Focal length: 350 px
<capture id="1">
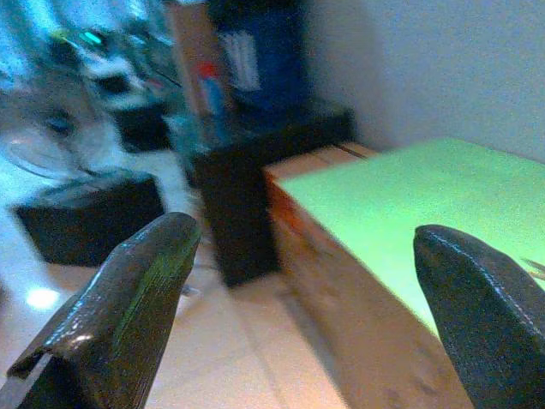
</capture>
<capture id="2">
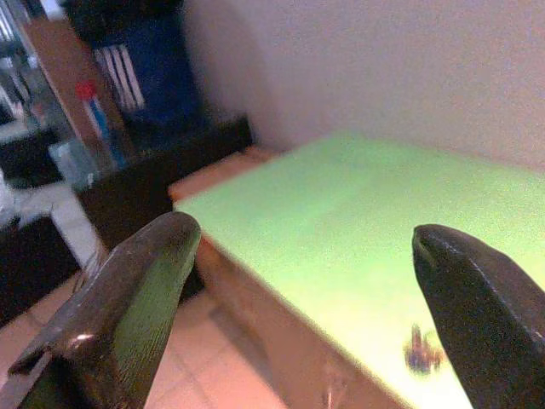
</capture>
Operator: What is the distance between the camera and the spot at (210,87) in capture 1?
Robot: 112.0 centimeters
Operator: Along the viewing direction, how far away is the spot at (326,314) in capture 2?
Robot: 34.7 centimeters
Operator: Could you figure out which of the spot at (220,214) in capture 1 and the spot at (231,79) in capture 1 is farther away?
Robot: the spot at (231,79) in capture 1
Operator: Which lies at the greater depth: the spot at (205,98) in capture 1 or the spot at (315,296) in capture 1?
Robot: the spot at (205,98) in capture 1
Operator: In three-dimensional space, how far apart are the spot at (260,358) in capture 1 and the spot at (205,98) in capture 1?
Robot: 81.0 centimeters
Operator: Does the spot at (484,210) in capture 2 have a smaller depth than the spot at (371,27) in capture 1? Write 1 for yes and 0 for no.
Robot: 1
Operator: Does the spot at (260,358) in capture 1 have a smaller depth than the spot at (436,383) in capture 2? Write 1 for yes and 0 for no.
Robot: 0
